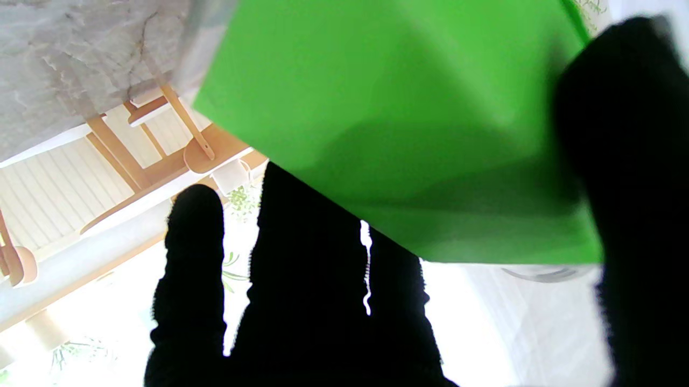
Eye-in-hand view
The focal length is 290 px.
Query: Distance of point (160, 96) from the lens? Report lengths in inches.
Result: 15.6 inches
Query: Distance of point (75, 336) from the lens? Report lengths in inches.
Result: 14.2 inches
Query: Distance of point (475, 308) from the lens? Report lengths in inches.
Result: 16.9 inches
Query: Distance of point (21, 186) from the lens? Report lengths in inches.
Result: 13.8 inches
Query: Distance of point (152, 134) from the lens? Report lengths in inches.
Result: 15.5 inches
